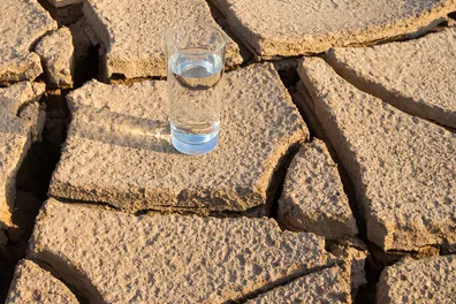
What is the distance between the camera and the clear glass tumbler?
1.18 meters
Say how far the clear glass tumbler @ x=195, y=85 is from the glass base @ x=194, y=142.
0.06 meters
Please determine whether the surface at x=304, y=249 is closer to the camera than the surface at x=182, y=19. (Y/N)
Y
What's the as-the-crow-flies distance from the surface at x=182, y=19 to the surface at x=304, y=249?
0.40 meters
